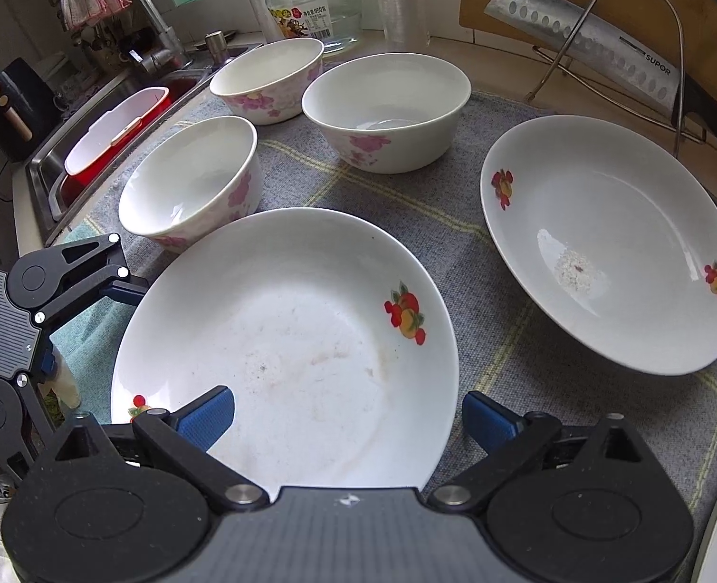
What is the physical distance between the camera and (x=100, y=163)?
0.364m

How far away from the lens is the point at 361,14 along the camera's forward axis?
343 millimetres

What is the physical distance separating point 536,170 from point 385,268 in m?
0.124

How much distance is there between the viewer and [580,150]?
193mm

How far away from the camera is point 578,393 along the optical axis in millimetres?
143

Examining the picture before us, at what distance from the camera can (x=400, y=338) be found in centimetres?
16.2

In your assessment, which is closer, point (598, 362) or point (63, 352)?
point (598, 362)

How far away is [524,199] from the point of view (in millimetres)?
192

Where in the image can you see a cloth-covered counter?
(503, 316)

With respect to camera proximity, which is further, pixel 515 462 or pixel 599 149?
pixel 599 149

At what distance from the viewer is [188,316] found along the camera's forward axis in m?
0.190

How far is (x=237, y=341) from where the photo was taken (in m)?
0.186

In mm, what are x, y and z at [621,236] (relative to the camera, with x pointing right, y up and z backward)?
(162, 36, -172)

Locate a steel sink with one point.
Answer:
(52,173)

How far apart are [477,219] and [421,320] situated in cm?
8.4

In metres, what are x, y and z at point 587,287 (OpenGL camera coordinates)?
(0.123, 0.003, -0.162)

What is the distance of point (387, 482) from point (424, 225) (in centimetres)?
14.3

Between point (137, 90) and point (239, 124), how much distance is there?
823 millimetres

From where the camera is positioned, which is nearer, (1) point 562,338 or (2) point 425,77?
(1) point 562,338
